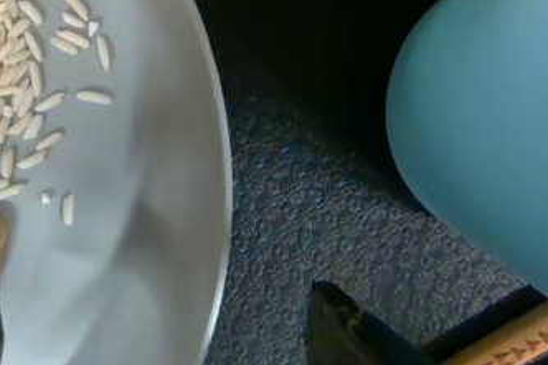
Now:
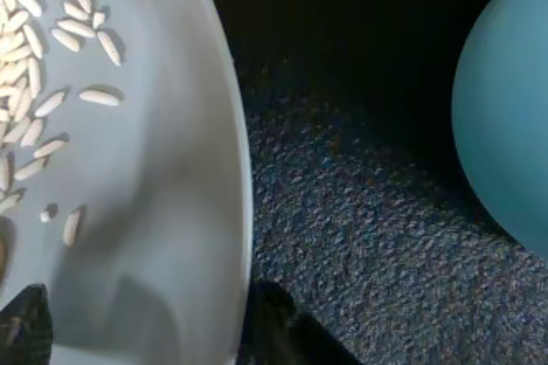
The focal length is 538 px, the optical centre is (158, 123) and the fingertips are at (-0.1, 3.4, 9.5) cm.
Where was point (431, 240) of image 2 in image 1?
[366, 215]
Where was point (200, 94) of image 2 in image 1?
[184, 97]
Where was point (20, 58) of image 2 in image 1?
[22, 60]
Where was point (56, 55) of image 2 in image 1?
[55, 59]
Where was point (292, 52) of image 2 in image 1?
[257, 62]
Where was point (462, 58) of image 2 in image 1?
[394, 73]
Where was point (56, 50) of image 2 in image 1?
[55, 54]
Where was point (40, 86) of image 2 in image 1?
[41, 86]
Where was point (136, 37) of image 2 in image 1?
[126, 44]
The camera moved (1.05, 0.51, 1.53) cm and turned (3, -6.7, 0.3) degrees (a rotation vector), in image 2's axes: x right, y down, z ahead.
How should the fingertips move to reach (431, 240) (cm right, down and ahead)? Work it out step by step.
Same point in image 1: (366, 215)
Lens distortion: small
Without the rotation = (366, 215) rotated by (-3, 6.7, -0.3) degrees = (445, 249)
Shift in x = 445 - 431 = 14 px
Pixels from centre = 445 - 158 = 287 px
Depth = (focal length · move right - pixels from centre · move ahead) / shift = (538 · 1.05 - 287 · 1.53) / 14 = (564.9 - 439.11) / 14 = 125.79 / 14 = 9.0 cm
Right of the camera = (x - centre x) · depth / focal length = (431 - 158) · 9.0 / 538 = 4.6 cm
Down from the camera = (y - centre y) · depth / focal length = (240 - 123) · 9.0 / 538 = 2.0 cm
Offset = (right, down, depth) - fingertips = (4.6, 2.0, 9.0) - (-0.1, 3.4, 9.5) = (4.7, -1.4, -0.5) cm
Between the fingers? maybe
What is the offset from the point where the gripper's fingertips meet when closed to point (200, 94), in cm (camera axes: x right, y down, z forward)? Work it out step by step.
Same point in image 1: (184, 97)
Lens distortion: small
Without the rotation = (184, 97) rotated by (-3, 6.7, -0.3) degrees = (248, 125)
Shift in x = 248 - 200 = 48 px
Pixels from centre = 248 - 158 = 90 px
Depth = (focal length · move right - pixels from centre · move ahead) / shift = (538 · 1.05 - 90 · 1.53) / 48 = (564.9 - 137.7) / 48 = 427.2 / 48 = 8.9 cm
Right of the camera = (x - centre x) · depth / focal length = (200 - 158) · 8.9 / 538 = 0.7 cm
Down from the camera = (y - centre y) · depth / focal length = (94 - 123) · 8.9 / 538 = -0.5 cm
Offset = (right, down, depth) - fingertips = (0.7, -0.5, 8.9) - (-0.1, 3.4, 9.5) = (0.8, -3.9, -0.6) cm
Between the fingers? no
